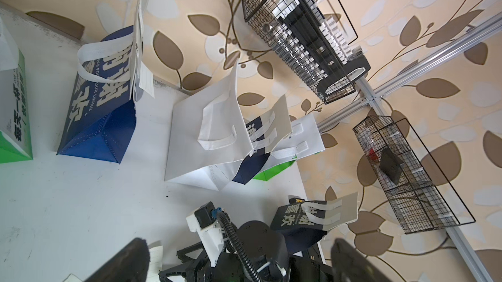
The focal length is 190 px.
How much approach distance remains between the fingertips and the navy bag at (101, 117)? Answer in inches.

8.2in

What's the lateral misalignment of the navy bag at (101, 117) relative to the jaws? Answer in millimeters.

left: 211mm

